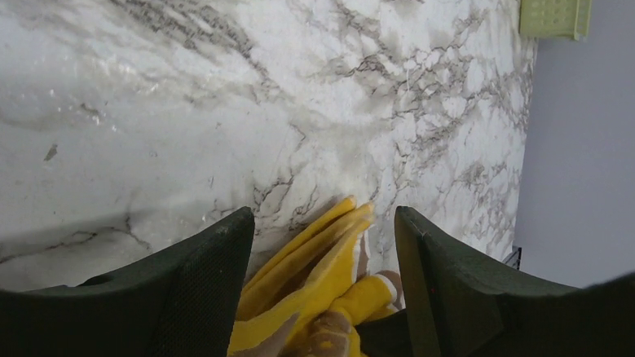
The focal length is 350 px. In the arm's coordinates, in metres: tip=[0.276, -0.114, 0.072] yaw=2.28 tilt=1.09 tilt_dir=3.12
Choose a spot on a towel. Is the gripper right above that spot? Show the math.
Towel: pixel (312, 293)
Spot straight below the gripper: (234, 193)
Gap right in the image ≈ 0.036 m
Gap up in the image ≈ -0.065 m
Image right, in the arm's axes = (cos(yaw), sin(yaw)) = (cos(2.28), sin(2.28)) = (-0.651, 0.759)
Image up, in the arm's axes = (-sin(yaw), cos(yaw)) = (-0.759, -0.651)
Move = gap right * image right + gap up * image up = 0.036 * (-0.651, 0.759) + (-0.065) * (-0.759, -0.651) = (0.026, 0.070) m
New position = tip + move = (0.276, -0.114) + (0.026, 0.070) = (0.302, -0.044) m
Distance to move = sqrt(0.026^2 + 0.070^2) = 0.075 m
Lined up (within 0.02 m)? 0.075 >= 0.02, so no
